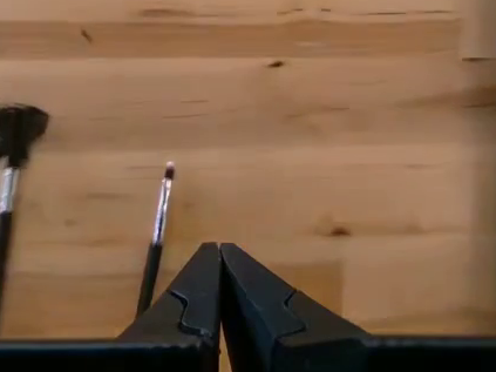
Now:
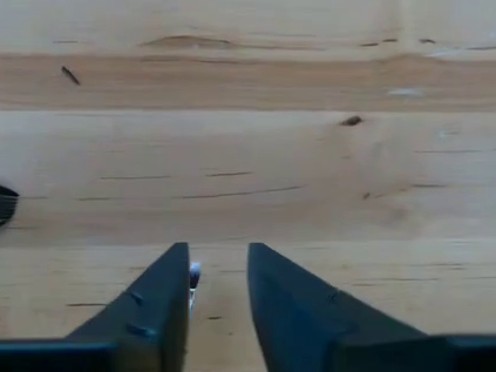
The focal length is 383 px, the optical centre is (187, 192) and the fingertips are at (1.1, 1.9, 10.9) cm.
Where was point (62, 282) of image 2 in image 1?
[82, 177]
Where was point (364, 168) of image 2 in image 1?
[285, 97]
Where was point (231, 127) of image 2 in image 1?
[194, 69]
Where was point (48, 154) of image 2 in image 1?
[71, 87]
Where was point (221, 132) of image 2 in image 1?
[187, 72]
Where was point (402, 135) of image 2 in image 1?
[310, 74]
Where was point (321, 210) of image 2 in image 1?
[259, 126]
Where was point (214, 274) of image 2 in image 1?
[186, 174]
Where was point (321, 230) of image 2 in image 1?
[260, 141]
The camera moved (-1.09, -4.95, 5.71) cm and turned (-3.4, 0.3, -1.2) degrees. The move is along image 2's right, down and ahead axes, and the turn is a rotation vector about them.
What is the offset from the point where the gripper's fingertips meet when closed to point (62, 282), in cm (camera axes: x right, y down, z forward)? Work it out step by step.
Match in image 1: (82, 177)
Lens distortion: small
Without the rotation = (82, 177) rotated by (3.4, -0.3, 1.2) degrees = (80, 152)
Parallax in y = 152 - 282 = -130 px
Pixels from centre = 152 - 192 = -40 px
Depth = (focal length * move down - pixels from centre * move ahead) / parallax = (383 * (-4.95) - (-40) * 5.71) / (-130) = (-1895.85 - (-228.4)) / (-130) = -1667.45 / (-130) = 12.8 cm
Right of the camera = (x - centre x) * depth / focal length = (62 - 187) * 12.8 / 383 = -4.2 cm
Down from the camera = (y - centre y) * depth / focal length = (282 - 192) * 12.8 / 383 = 3.0 cm
Offset = (right, down, depth) - fingertips = (-4.2, 3.0, 12.8) - (1.1, 1.9, 10.9) = (-5.3, 1.1, 1.9) cm
Is that point where the fingertips would close? no
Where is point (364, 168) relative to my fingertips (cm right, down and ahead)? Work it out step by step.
Match in image 1: (285, 97)
Lens distortion: small
Without the rotation = (285, 97) rotated by (3.4, -0.3, 1.2) degrees = (287, 75)
Parallax in y = 75 - 168 = -93 px
Pixels from centre = 75 - 192 = -117 px
Depth = (focal length * move down - pixels from centre * move ahead) / parallax = (383 * (-4.95) - (-117) * 5.71) / (-93) = (-1895.85 - (-668.07)) / (-93) = -1227.78 / (-93) = 13.2 cm
Right of the camera = (x - centre x) * depth / focal length = (364 - 187) * 13.2 / 383 = 6.1 cm
Down from the camera = (y - centre y) * depth / focal length = (168 - 192) * 13.2 / 383 = -0.8 cm
Offset = (right, down, depth) - fingertips = (6.1, -0.8, 13.2) - (1.1, 1.9, 10.9) = (5.0, -2.7, 2.3) cm
Is that point where the fingertips would close? no
